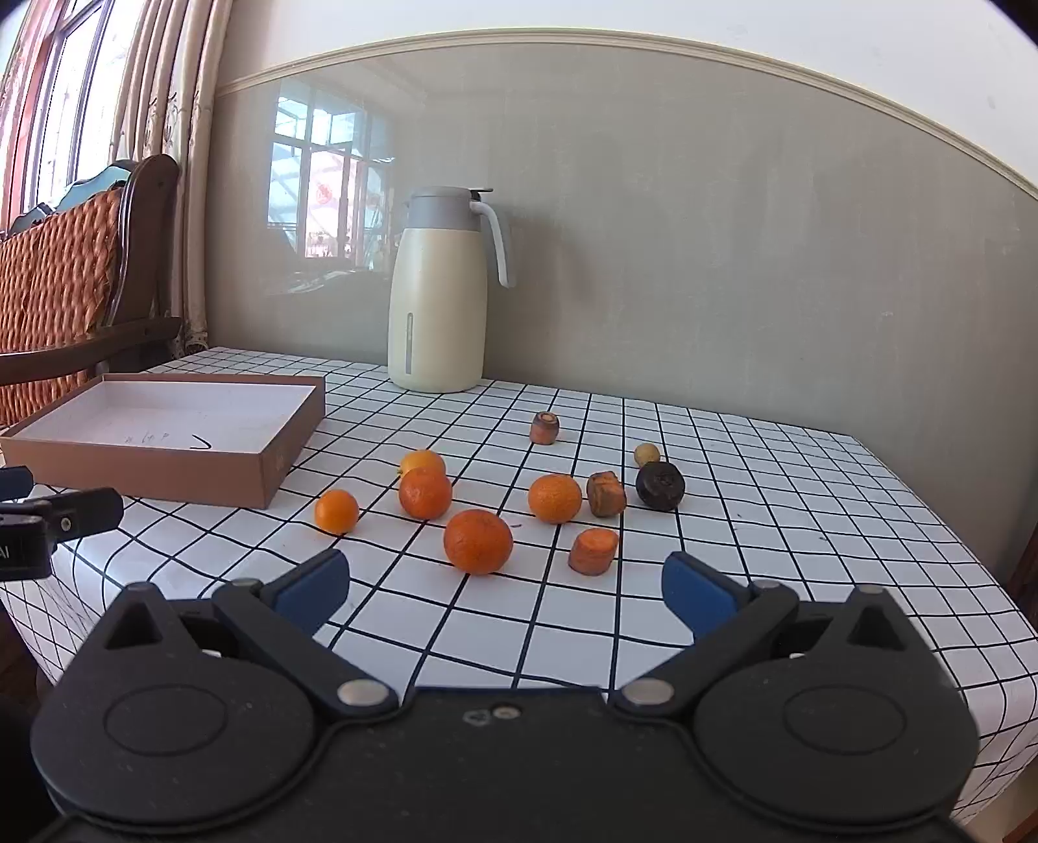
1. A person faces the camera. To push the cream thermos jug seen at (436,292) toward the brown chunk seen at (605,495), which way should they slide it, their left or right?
Left.
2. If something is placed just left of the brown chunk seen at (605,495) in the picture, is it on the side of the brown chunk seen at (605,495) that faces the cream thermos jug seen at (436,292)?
Yes.
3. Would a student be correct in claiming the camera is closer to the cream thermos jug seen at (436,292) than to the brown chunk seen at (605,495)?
No.
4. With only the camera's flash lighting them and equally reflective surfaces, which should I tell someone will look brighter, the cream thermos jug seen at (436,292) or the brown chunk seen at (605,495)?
The brown chunk.
